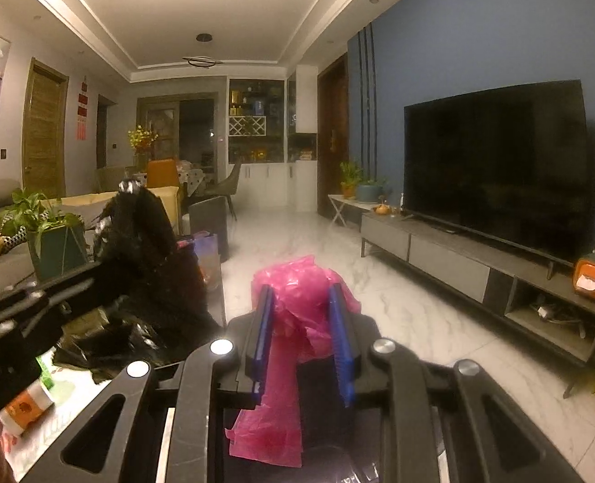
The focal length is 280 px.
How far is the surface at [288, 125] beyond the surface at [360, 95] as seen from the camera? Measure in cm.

172

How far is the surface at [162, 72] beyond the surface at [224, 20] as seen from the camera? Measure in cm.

128

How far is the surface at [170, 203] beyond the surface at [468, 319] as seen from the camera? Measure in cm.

68

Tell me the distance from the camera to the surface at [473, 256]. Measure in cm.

116

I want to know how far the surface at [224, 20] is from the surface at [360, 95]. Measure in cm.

189

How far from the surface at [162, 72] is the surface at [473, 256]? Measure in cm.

504

